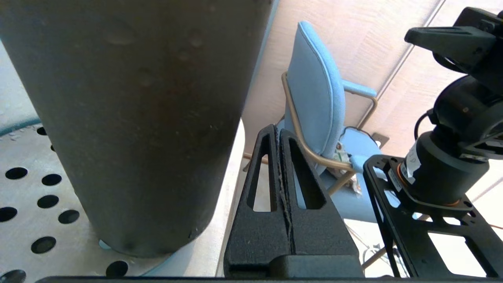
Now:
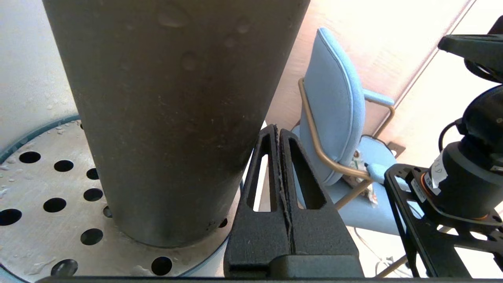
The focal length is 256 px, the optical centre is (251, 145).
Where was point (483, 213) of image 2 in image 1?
[455, 199]
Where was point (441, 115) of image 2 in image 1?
[424, 104]
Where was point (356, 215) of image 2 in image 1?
[341, 206]
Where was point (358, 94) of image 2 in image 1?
[337, 87]
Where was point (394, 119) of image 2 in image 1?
[377, 110]
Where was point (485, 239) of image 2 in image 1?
[458, 223]
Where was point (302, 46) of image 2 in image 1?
[285, 40]
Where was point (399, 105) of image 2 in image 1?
[382, 96]
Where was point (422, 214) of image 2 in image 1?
[398, 202]
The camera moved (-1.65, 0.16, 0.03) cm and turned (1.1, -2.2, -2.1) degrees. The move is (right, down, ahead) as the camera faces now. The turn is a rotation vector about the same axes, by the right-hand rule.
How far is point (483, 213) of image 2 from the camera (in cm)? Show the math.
Same point in image 1: (455, 199)
Lens distortion: small
Without the rotation = (455, 199) rotated by (-1.1, 2.2, 2.1) degrees = (470, 214)
Shift in x = 470 − 483 = -13 px
Pixels from centre = 470 − 251 = 219 px
Depth = (focal length × move right − pixels from centre × move ahead) / shift = (256 × (-1.65) − 219 × 0.03) / (-13) = (-422.4 − 6.57) / (-13) = -428.97 / (-13) = 33.0 cm
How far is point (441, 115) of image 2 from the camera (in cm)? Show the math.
Same point in image 1: (424, 104)
Lens distortion: small
Without the rotation = (424, 104) rotated by (-1.1, 2.2, 2.1) degrees = (440, 115)
Shift in x = 440 − 441 = -1 px, too small to triangulate
Depth ≈ 114.1 cm
